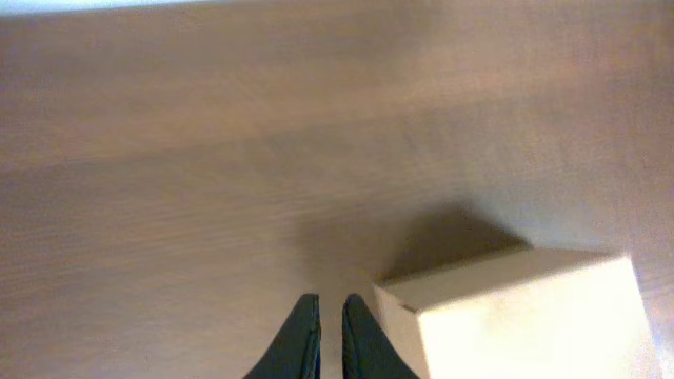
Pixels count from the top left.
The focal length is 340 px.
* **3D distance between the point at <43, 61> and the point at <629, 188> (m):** 0.658
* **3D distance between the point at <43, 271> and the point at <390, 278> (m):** 0.317
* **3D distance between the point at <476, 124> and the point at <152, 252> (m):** 0.365
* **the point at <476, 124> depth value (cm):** 39.2
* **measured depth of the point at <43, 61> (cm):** 31.5
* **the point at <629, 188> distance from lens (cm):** 42.3
